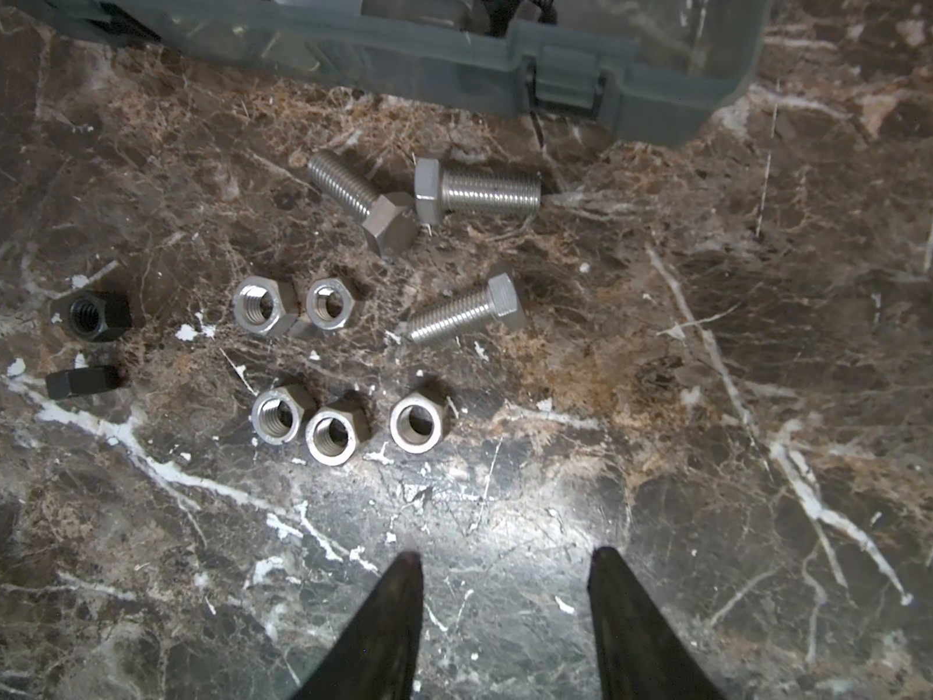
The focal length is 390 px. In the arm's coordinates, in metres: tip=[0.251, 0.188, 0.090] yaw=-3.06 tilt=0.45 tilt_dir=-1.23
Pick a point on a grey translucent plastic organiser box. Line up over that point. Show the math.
Grey translucent plastic organiser box: at (634, 64)
Where the gripper would land: (531, 463)
Error right in the picture ≈ 0.033 m
Error up in the picture ≈ 0.129 m
Picture right, in the arm's axes = (cos(yaw), sin(yaw)) = (cos(-3.06), sin(-3.06)) = (-0.997, -0.082)
Picture up, in the arm's axes = (-sin(yaw), cos(yaw)) = (0.082, -0.997)
Move = error right × picture right + error up × picture up = 0.033 × (-0.997, -0.082) + 0.129 × (0.082, -0.997) = (-0.022, -0.131) m
Goal = tip + move = (0.251, 0.188) + (-0.022, -0.131) = (0.229, 0.057) m
Length of the move = √((-0.022)² + (-0.131)²) = 0.133 m
Lined up to begin with (within 0.02 m)? 0.133 ≥ 0.02, so no
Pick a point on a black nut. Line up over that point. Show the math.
Black nut: at (97, 312)
Where the gripper would land: (531, 463)
Error right in the picture ≈ -0.213 m
Error up in the picture ≈ 0.063 m
Picture right, in the arm's axes = (cos(yaw), sin(yaw)) = (cos(-3.06), sin(-3.06)) = (-0.997, -0.082)
Picture up, in the arm's axes = (-sin(yaw), cos(yaw)) = (0.082, -0.997)
Move = error right × picture right + error up × picture up = -0.213 × (-0.997, -0.082) + 0.063 × (0.082, -0.997) = (0.218, -0.045) m
Goal = tip + move = (0.251, 0.188) + (0.218, -0.045) = (0.469, 0.143) m
Length of the move = √(0.218² + (-0.045)²) = 0.223 m
Lined up to begin with (within 0.02 m)? 0.223 ≥ 0.02, so no
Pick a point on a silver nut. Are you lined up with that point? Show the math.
Silver nut: at (284, 406)
Where the gripper would land: (531, 463)
Error right in the picture ≈ -0.119 m
Error up in the picture ≈ 0.021 m
Picture right, in the arm's axes = (cos(yaw), sin(yaw)) = (cos(-3.06), sin(-3.06)) = (-0.997, -0.082)
Picture up, in the arm's axes = (-sin(yaw), cos(yaw)) = (0.082, -0.997)
Move = error right × picture right + error up × picture up = -0.119 × (-0.997, -0.082) + 0.021 × (0.082, -0.997) = (0.120, -0.011) m
Goal = tip + move = (0.251, 0.188) + (0.120, -0.011) = (0.371, 0.177) m
Length of the move = √(0.120² + (-0.011)²) = 0.121 m
Lined up (within 0.02 m)? 0.121 ≥ 0.02, so no
